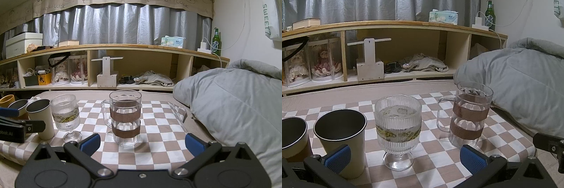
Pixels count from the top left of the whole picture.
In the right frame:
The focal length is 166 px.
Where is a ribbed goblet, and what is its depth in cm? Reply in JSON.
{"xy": [398, 129], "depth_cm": 22.8}
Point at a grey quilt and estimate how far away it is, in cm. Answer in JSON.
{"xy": [527, 86], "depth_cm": 49.0}
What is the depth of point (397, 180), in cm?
26.2
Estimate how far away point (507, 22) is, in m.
0.872
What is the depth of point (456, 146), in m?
0.334
